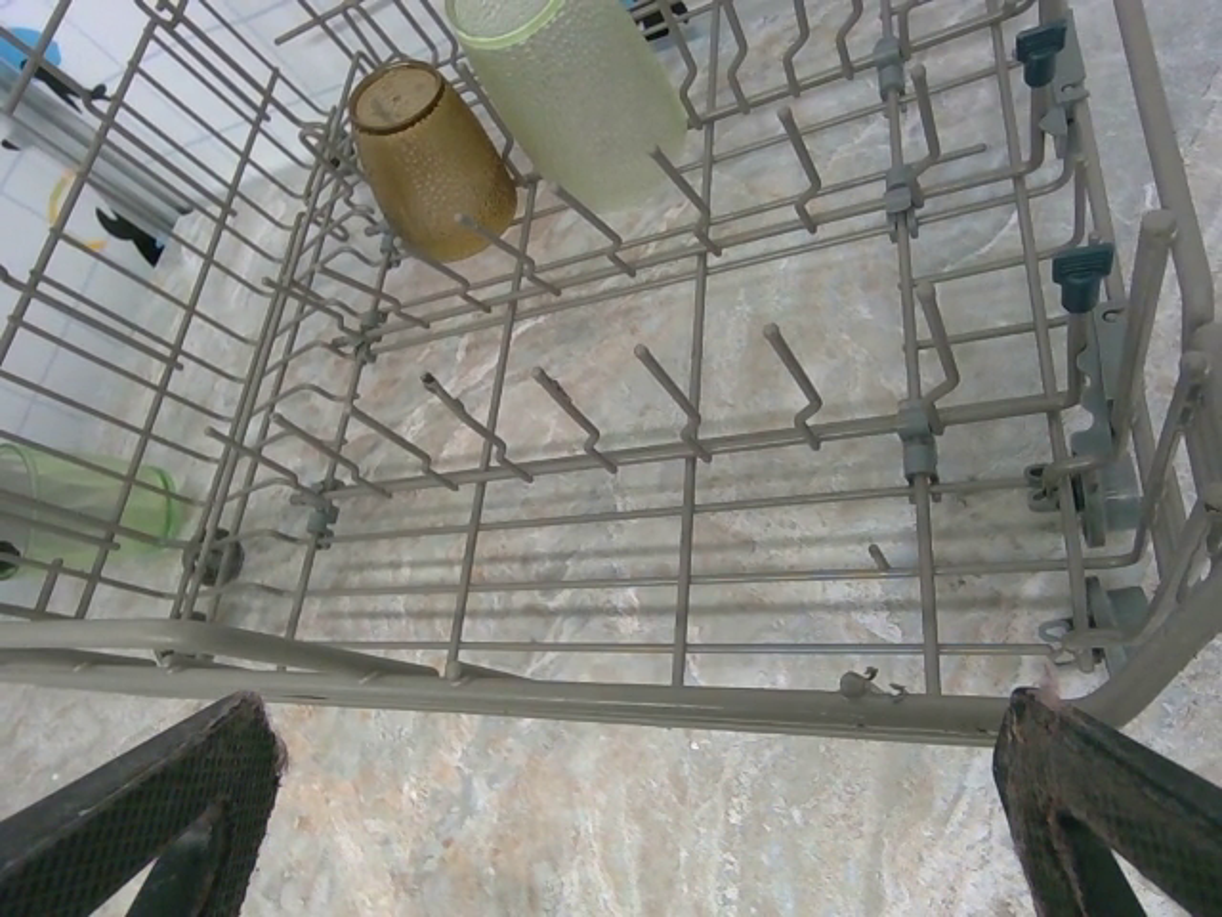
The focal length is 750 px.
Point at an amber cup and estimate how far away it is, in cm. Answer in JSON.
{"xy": [434, 170], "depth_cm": 36.5}
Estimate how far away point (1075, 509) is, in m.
0.24
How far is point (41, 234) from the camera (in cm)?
69.2
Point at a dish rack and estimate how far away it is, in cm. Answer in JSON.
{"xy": [472, 478], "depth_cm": 39.9}
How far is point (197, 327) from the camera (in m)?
0.63
